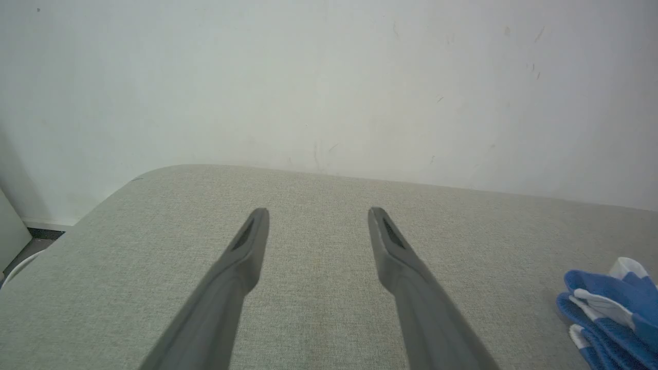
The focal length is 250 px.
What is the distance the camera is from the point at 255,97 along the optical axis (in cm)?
50.5

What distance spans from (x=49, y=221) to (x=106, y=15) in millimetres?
618

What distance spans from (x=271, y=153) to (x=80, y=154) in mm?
449

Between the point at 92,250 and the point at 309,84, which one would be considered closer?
the point at 92,250

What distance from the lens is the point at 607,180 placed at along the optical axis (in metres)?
0.594

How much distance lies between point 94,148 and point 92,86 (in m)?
0.149

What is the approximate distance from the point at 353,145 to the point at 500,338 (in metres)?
0.423

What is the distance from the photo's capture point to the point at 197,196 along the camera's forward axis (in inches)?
13.18

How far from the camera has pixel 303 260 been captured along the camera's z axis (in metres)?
0.243

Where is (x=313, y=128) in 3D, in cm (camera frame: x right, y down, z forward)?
(-2.7, -10.8, 53.7)

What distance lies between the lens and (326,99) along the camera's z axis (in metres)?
0.506

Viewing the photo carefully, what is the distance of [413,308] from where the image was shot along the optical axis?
0.063m

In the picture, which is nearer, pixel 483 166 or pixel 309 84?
pixel 309 84

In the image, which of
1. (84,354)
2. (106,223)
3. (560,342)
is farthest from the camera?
(106,223)

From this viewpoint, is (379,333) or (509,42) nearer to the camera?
(379,333)

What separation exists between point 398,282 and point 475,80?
21.15 inches

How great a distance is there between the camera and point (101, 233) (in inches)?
10.59

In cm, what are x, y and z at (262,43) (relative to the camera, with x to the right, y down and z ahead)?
(-11.6, -24.5, 45.4)

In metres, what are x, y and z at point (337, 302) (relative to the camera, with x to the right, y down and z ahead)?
(0.009, 0.101, 0.207)

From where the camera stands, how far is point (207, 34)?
1.464ft

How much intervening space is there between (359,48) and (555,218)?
41.9 centimetres

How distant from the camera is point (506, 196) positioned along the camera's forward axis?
1.380ft

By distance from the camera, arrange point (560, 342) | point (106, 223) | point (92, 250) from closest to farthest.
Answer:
1. point (560, 342)
2. point (92, 250)
3. point (106, 223)
